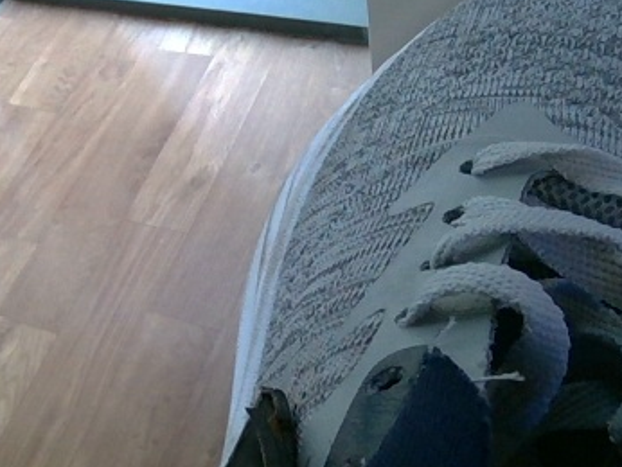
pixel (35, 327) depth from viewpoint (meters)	0.93
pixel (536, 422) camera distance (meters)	0.09
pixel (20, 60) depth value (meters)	1.25
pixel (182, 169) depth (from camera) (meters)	1.05
